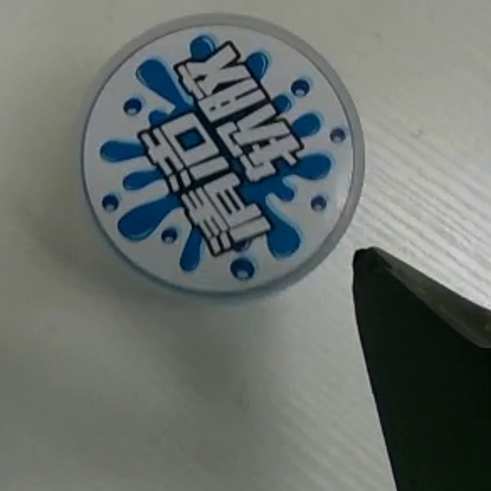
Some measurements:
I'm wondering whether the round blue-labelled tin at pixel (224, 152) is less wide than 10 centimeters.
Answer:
Yes.
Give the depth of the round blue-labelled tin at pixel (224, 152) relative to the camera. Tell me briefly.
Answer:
The camera sees the round blue-labelled tin at pixel (224, 152) at a depth of 14.2 centimeters.
